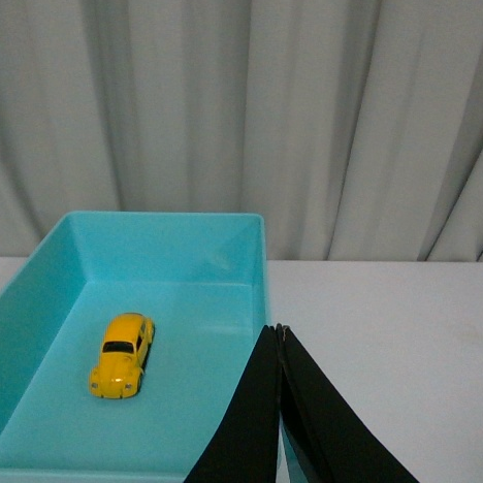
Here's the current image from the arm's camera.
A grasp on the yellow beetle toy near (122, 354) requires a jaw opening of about 0.04 metres.
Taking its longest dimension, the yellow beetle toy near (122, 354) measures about 0.09 metres.
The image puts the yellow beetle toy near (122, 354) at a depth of 0.39 metres.
